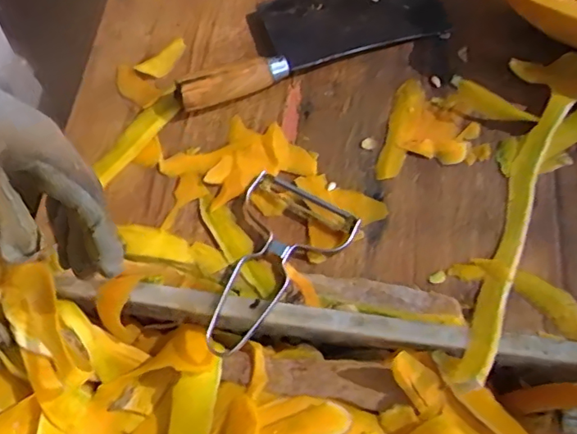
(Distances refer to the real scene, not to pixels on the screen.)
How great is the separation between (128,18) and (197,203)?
0.702 feet

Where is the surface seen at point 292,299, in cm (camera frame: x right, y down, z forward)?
(0.3, 6.1, 40.8)

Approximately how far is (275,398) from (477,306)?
164mm

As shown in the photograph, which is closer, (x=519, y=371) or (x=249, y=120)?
(x=519, y=371)

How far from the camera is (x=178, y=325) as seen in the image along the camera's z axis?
1.458 ft

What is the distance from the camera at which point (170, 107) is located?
18.98 inches

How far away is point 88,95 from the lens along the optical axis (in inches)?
19.83

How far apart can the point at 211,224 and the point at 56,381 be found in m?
0.170

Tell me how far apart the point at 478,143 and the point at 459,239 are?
84 mm

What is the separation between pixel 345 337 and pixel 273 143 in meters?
0.173

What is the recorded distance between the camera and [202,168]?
0.459 metres

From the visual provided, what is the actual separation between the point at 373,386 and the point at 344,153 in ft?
0.619

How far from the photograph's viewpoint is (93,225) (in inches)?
13.02

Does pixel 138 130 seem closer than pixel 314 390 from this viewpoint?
No

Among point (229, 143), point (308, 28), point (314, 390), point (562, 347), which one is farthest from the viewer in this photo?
point (308, 28)

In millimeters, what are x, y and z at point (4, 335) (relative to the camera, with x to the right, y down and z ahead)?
(-219, 91, 416)

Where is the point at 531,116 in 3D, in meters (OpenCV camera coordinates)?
(0.183, -0.075, 0.412)

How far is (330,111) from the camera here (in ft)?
1.573

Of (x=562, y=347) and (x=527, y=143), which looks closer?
(x=562, y=347)

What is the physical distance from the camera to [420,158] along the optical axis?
1.459ft

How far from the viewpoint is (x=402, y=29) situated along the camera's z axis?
48.9 centimetres

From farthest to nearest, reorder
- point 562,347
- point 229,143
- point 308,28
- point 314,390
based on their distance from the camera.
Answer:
point 308,28 > point 229,143 > point 314,390 > point 562,347

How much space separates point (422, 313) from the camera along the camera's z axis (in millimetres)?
387
